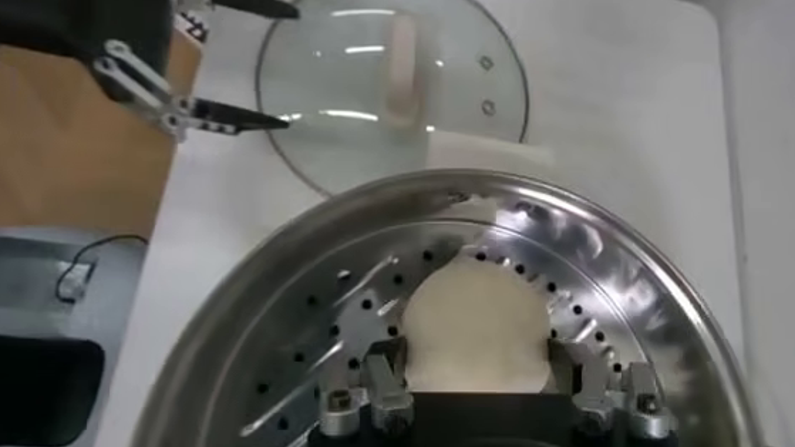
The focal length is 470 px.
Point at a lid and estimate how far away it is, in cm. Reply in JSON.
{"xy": [396, 66], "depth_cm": 41.1}
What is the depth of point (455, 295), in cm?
24.3
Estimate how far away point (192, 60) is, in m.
1.246
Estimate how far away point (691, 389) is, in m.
0.257
